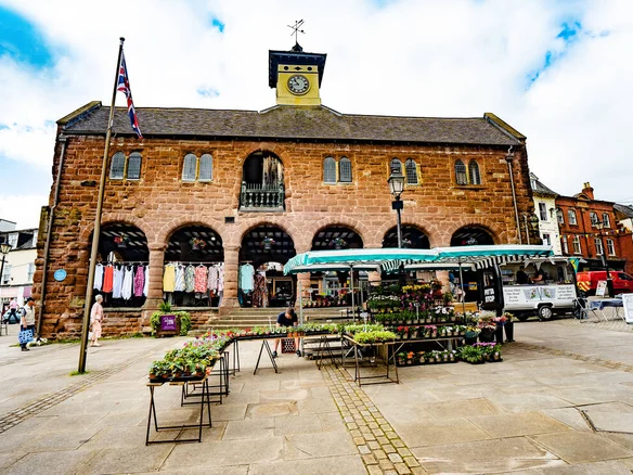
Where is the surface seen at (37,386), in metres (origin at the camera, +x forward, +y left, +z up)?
(6.46, 5.35, -2.86)

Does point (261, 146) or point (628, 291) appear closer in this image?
point (261, 146)

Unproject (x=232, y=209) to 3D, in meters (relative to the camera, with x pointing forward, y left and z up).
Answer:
(15.12, 3.77, 1.24)

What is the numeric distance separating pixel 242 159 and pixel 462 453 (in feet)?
47.5

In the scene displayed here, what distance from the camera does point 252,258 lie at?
2100 cm

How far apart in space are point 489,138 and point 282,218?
11485 mm

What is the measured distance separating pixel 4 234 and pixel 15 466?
47.3 metres

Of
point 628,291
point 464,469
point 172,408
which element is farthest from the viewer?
point 628,291

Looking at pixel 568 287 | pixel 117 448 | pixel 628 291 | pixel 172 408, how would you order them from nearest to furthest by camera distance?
pixel 117 448
pixel 172 408
pixel 568 287
pixel 628 291

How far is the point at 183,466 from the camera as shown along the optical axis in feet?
10.3

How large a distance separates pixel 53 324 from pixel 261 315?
331 inches

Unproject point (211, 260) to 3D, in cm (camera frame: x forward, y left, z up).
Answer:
(2008, 624, -138)

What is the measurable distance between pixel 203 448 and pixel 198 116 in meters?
17.3

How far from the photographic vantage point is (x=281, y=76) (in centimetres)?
2186

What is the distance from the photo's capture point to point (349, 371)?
22.3 feet

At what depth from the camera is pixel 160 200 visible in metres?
14.9

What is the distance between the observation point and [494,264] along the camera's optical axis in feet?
30.3

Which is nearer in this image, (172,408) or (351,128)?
(172,408)

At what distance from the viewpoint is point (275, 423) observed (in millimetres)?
4133

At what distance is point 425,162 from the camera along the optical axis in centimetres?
1639

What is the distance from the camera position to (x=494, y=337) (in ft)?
28.0

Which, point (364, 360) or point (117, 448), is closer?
point (117, 448)

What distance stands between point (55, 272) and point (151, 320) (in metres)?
4.62
